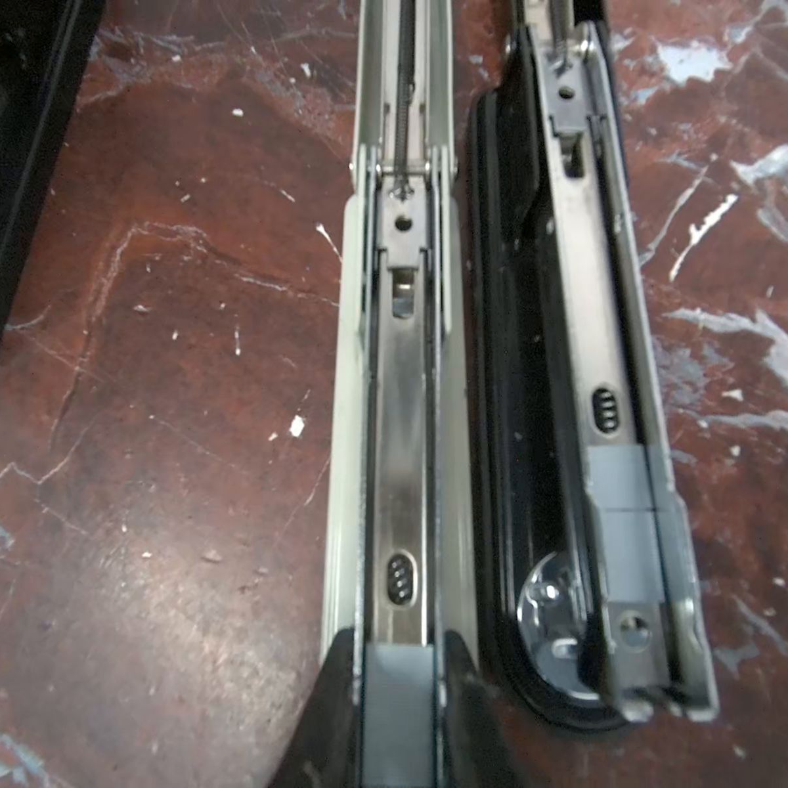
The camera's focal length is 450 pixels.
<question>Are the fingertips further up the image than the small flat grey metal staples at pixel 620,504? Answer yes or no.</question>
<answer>no</answer>
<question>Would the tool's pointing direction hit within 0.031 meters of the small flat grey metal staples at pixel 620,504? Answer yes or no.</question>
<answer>no</answer>
